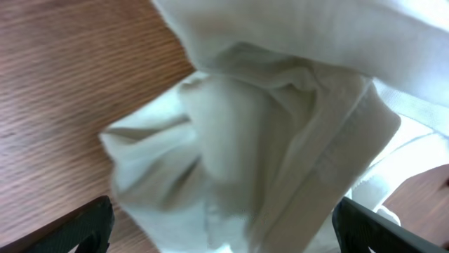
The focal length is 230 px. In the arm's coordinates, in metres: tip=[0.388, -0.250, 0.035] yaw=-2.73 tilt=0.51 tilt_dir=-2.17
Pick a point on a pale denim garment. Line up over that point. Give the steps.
Pale denim garment: pixel (243, 153)
Going straight down, the gripper lands at: (197, 178)
Error right in the picture ≈ 0.025 m
Error up in the picture ≈ 0.013 m
Picture right, in the arm's axes = (cos(yaw), sin(yaw)) = (cos(-2.73), sin(-2.73)) = (-0.916, -0.400)
Picture up, in the arm's axes = (-sin(yaw), cos(yaw)) = (0.400, -0.916)
Move = error right * picture right + error up * picture up = 0.025 * (-0.916, -0.400) + 0.013 * (0.400, -0.916) = (-0.018, -0.022) m
Target = tip + move = (0.388, -0.250) + (-0.018, -0.022) = (0.370, -0.272) m
Distance to move = sqrt((-0.018)^2 + (-0.022)^2) = 0.028 m
Lined up already (within 0.02 m)? 0.028 >= 0.02, so no
